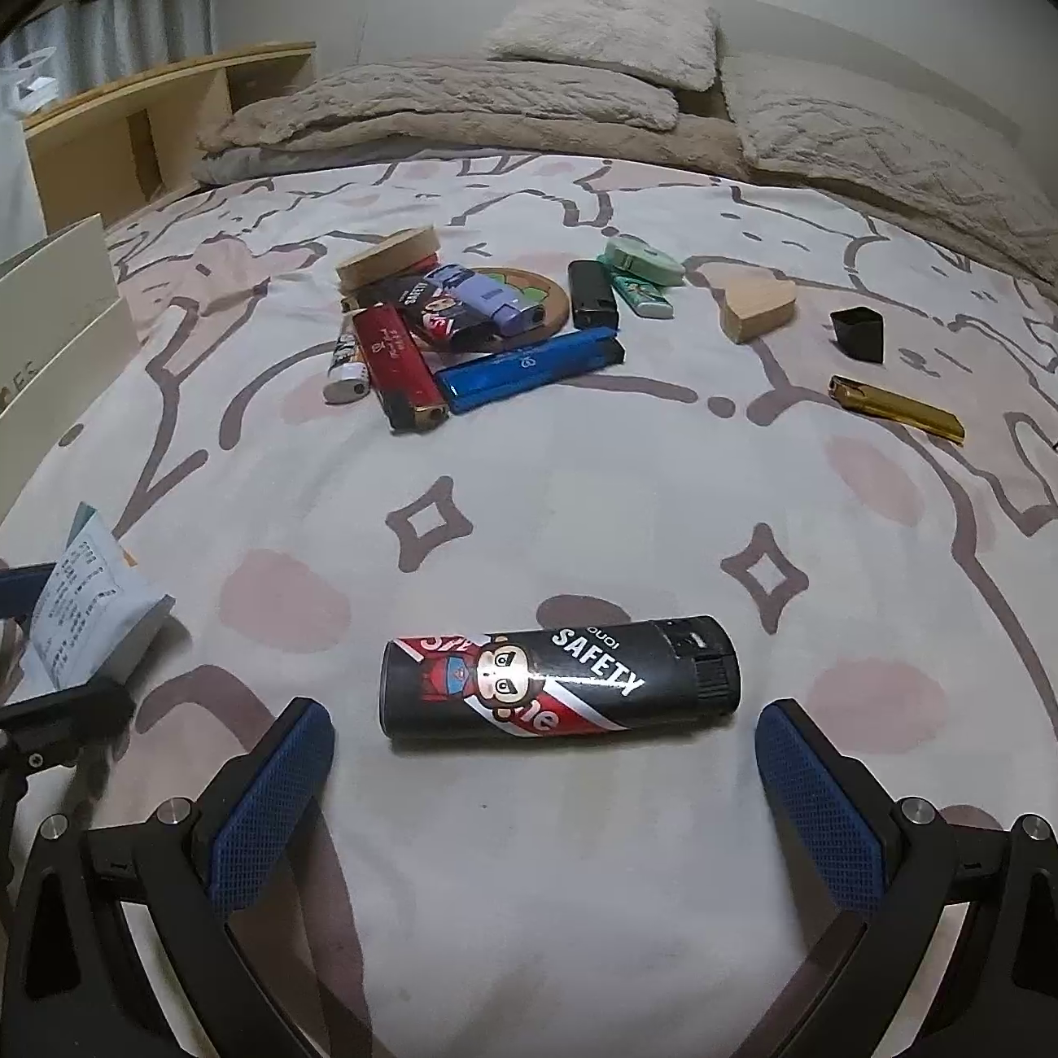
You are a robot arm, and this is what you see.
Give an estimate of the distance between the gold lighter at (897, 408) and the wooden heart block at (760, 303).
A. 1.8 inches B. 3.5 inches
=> B
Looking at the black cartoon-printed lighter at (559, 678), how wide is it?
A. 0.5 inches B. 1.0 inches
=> B
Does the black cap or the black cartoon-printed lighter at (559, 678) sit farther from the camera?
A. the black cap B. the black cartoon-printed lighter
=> A
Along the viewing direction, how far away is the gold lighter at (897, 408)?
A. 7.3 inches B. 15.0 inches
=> A
